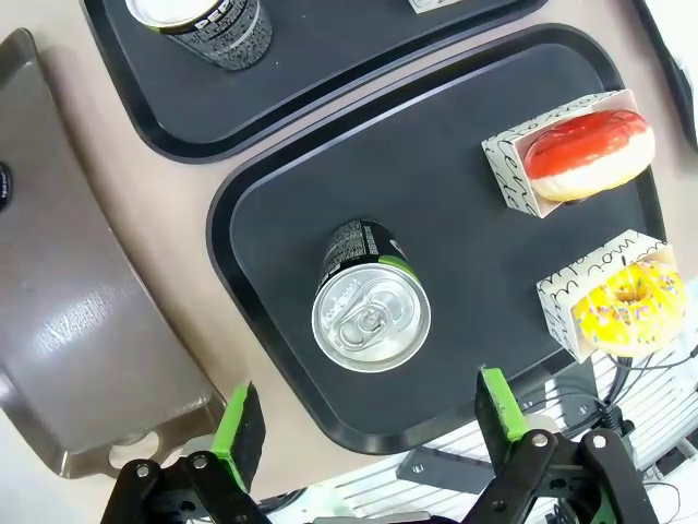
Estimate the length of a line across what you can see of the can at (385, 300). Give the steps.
Actual span ≈ 4.9 cm
Edge pixels: (319, 285), (430, 311)
Span in pixels = √((430 − 319)² + (311 − 285)²) = 114 px
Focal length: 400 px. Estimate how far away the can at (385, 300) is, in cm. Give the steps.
Distance from the camera = focal length × actual span ÷ span in pixels = 400 × 4.9 ÷ 114 = 17.2 cm
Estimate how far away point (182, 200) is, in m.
0.269
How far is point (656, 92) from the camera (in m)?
0.245
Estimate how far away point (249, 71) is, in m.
0.243
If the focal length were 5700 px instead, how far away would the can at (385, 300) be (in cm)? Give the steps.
Distance from the camera = focal length × actual span ÷ span in pixels = 5700 × 4.9 ÷ 114 = 245.0 cm
